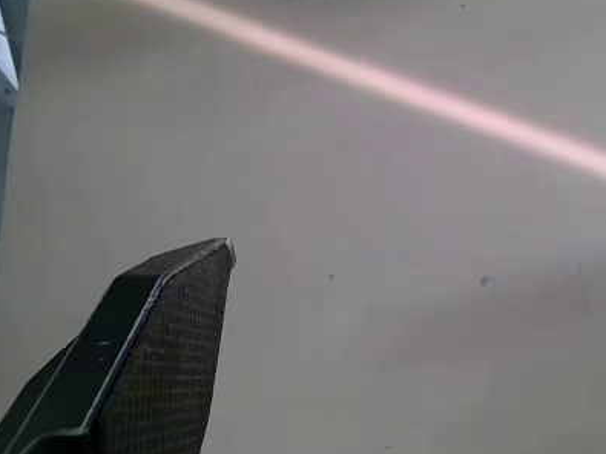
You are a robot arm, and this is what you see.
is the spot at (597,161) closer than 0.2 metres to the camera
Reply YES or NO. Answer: NO
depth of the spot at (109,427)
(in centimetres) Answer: Around 6 centimetres.
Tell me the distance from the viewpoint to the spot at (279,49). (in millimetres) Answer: 318 millimetres, roughly.
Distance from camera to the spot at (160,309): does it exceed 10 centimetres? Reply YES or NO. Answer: NO
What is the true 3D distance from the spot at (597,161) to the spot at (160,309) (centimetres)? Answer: Straight line: 23 centimetres.
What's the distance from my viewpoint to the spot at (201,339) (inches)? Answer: Looks like 3 inches.
